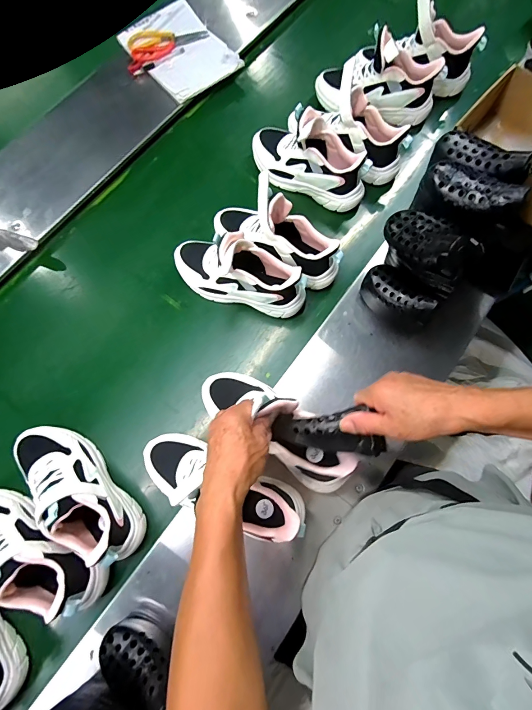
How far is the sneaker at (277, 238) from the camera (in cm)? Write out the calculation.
Opposite edges: (232, 207), (320, 290)
Physical size across the view ≈ 22.1 cm
Size in the image = √((320 − 232)² + (290 − 207)²) = 121 px
Focal length ≈ 340 px
Distance from the camera = focal length × physical size / size in the image = 340 × 22.1 / 121 = 62.1 cm
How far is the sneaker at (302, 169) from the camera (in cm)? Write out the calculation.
Opposite edges: (253, 159), (365, 159)
Physical size across the view ≈ 22.4 cm
Size in the image = 365 − 253 = 112 px
Distance from the camera = focal length × physical size / size in the image = 340 × 22.4 / 112 = 68.0 cm
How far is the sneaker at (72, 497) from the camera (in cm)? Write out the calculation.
Opposite edges: (25, 430), (122, 560)
Physical size across the view ≈ 24.9 cm
Size in the image = √((122 − 25)² + (560 − 430)²) = 162 px
Distance from the camera = focal length × physical size / size in the image = 340 × 24.9 / 162 = 52.3 cm
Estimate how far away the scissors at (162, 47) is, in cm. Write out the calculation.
Opposite edges: (130, 74), (206, 30)
Physical size across the view ≈ 20.9 cm
Size in the image = √((206 − 130)² + (74 − 30)²) = 88 px
Distance from the camera = focal length × physical size / size in the image = 340 × 20.9 / 88 = 80.7 cm
